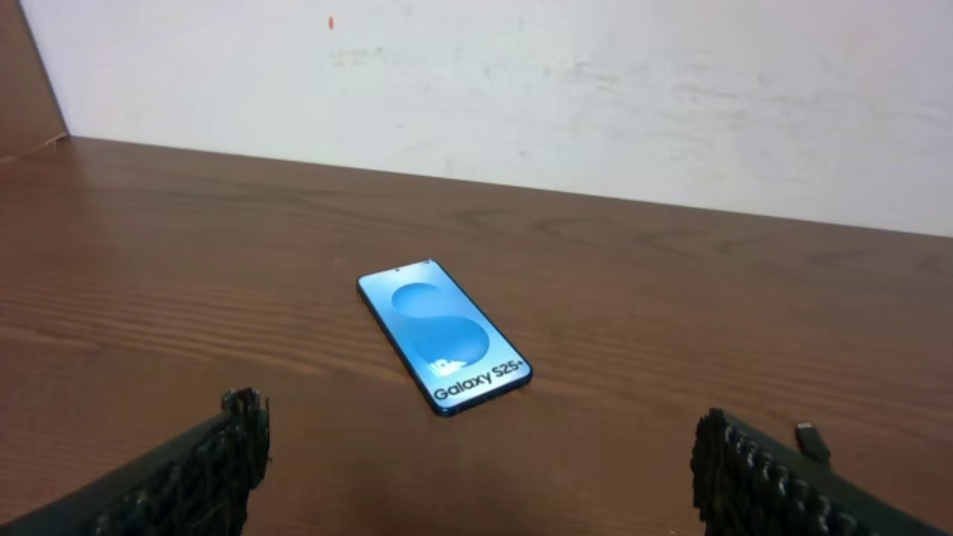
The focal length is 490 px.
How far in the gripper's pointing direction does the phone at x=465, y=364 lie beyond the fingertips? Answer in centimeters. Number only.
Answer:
19.8
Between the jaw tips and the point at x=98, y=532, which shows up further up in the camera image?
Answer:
the jaw tips
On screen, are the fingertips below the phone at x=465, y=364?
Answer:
yes
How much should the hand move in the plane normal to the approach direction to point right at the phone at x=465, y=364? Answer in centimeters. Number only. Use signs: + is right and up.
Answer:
-1.0, -13.2
